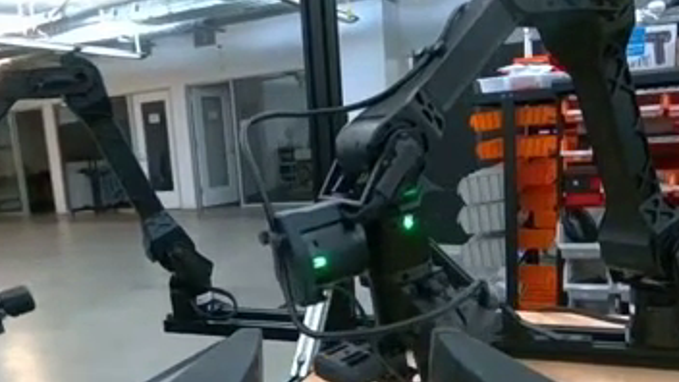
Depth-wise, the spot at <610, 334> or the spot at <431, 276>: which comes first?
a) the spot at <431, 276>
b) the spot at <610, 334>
a
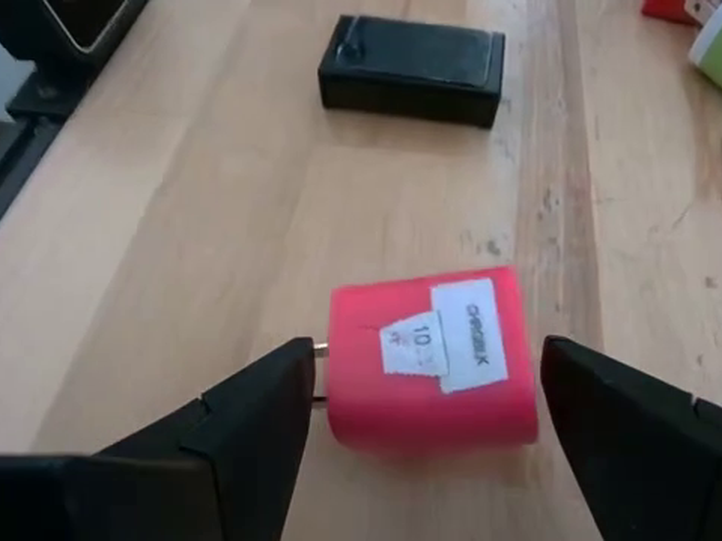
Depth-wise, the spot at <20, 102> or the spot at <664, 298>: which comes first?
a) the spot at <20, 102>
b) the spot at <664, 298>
b
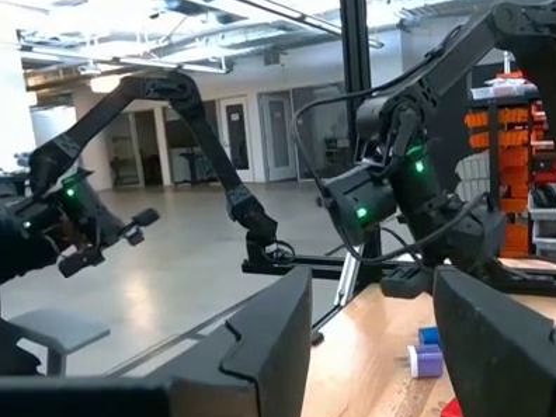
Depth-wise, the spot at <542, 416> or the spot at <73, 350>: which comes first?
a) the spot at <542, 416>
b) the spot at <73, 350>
a
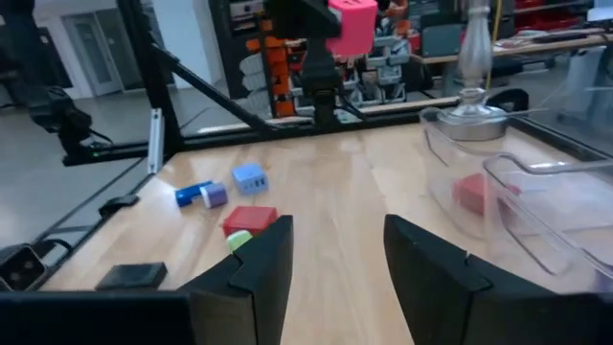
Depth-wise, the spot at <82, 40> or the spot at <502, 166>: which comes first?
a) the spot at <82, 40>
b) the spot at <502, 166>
b
